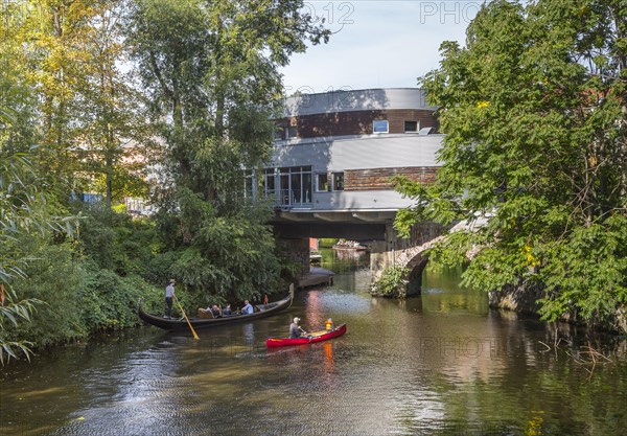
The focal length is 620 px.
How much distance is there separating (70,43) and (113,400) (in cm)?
2204

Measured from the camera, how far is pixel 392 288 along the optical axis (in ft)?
119

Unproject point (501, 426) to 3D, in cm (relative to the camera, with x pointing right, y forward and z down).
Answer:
(450, 1479, 499)

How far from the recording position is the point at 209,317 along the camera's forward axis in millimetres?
28250

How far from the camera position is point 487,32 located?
866 inches

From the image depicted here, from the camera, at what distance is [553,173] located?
21.5 metres

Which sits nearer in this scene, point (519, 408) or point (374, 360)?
point (519, 408)

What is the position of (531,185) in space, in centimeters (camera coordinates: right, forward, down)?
(739, 2089, -110)

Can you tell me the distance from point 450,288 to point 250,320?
1771 cm

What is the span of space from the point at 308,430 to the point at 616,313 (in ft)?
49.7

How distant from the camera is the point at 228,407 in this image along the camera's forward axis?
53.8 feet

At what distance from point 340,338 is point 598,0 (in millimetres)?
15450

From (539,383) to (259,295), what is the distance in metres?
18.8

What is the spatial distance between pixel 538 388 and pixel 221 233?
59.3 feet

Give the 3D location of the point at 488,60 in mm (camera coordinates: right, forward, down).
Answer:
(6394, 22500, -5764)

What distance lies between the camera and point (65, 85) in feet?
104

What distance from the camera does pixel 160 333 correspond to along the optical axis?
1068 inches

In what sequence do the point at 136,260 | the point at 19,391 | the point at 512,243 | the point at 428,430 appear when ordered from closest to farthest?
the point at 428,430, the point at 19,391, the point at 512,243, the point at 136,260

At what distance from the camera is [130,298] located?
2808 cm

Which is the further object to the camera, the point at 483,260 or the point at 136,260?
the point at 136,260

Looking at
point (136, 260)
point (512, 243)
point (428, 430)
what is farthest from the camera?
point (136, 260)

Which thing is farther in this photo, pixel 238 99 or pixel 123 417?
pixel 238 99

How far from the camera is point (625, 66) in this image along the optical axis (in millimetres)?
20469
